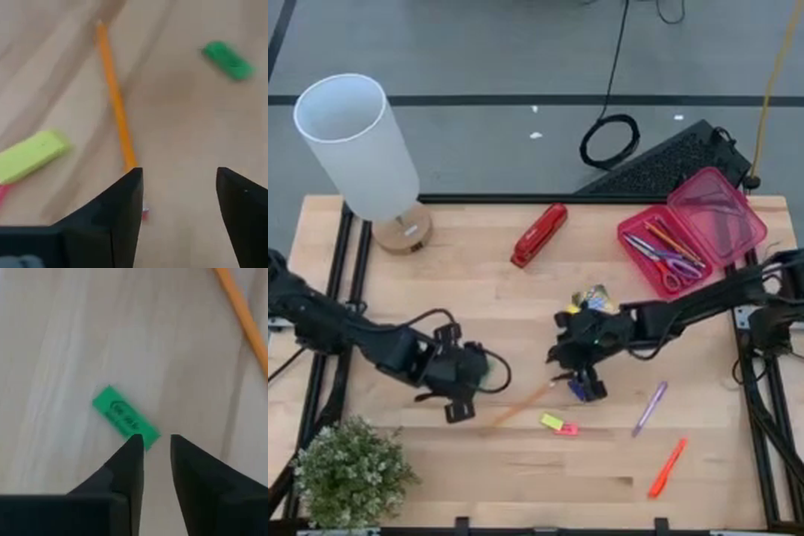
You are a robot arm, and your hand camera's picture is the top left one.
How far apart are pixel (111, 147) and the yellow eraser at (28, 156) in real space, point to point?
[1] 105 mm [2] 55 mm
2
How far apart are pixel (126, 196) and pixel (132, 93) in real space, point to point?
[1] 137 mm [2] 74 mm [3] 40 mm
1
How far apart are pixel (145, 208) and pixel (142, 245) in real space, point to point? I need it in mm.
22 mm.
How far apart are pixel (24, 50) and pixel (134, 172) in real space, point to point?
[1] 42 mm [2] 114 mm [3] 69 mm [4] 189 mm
4
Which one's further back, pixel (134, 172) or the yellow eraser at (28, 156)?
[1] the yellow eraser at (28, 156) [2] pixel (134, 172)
1
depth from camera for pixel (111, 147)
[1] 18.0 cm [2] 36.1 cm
1
